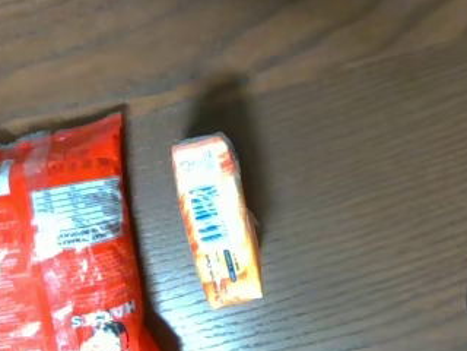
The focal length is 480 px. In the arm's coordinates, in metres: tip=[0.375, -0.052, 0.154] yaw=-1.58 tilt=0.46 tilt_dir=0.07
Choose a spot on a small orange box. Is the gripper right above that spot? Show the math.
Small orange box: pixel (218, 224)
Where the gripper would land: (229, 217)
Offset right in the picture ≈ -0.005 m
Offset up in the picture ≈ -0.003 m
Picture right, in the arm's axes = (cos(yaw), sin(yaw)) = (cos(-1.58), sin(-1.58)) = (-0.009, -1.000)
Picture up, in the arm's axes = (-sin(yaw), cos(yaw)) = (1.000, -0.009)
Move = offset right × picture right + offset up × picture up = -0.005 × (-0.009, -1.000) + (-0.003) × (1.000, -0.009) = (-0.003, 0.005) m
Goal = tip + move = (0.375, -0.052) + (-0.003, 0.005) = (0.372, -0.047) m
Length of the move = √((-0.003)² + 0.005²) = 0.006 m
Lined up (within 0.02 m)? 0.006 < 0.02, so yes
